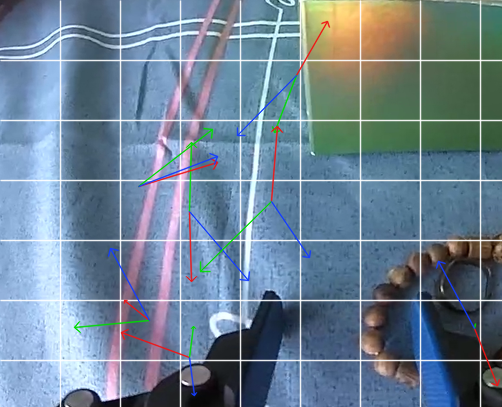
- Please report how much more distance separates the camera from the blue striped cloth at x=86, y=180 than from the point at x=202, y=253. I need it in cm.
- My estimate is 3.0 centimeters.
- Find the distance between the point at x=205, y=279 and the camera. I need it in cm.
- Looks like 14.2 centimeters.
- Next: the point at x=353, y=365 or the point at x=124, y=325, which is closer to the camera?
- I'd say the point at x=353, y=365.
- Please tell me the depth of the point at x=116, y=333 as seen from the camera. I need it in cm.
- Somewhere near 13.5 centimeters.
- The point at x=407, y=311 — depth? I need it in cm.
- It's 12.1 centimeters away.
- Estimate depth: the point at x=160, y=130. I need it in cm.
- 18.7 centimeters.
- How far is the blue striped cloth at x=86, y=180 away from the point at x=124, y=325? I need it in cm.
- ~7.4 centimeters
